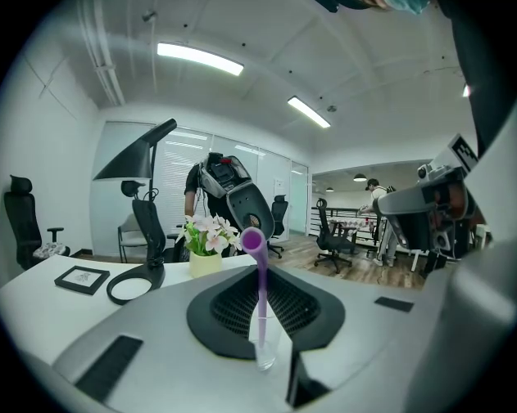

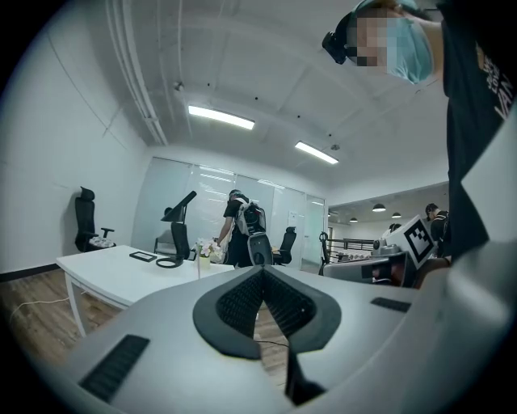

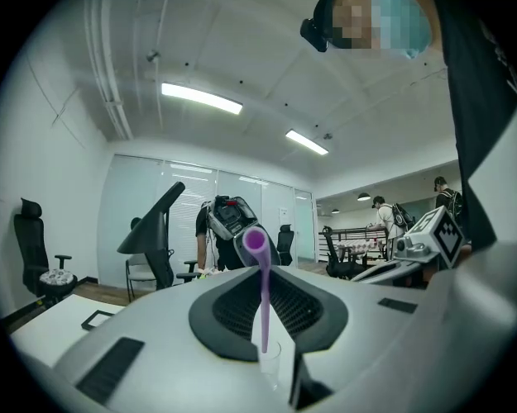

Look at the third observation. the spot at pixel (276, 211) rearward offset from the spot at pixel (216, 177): 24.9 in
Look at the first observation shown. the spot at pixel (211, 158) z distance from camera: 34.7 in
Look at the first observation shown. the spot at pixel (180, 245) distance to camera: 35.1 in
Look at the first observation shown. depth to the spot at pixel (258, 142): 108.8 in
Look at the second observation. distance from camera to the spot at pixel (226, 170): 116.2 in
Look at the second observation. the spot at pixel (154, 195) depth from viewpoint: 89.8 in
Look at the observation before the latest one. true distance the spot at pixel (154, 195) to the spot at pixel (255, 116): 117.7 in
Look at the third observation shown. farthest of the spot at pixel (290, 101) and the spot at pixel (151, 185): the spot at pixel (290, 101)
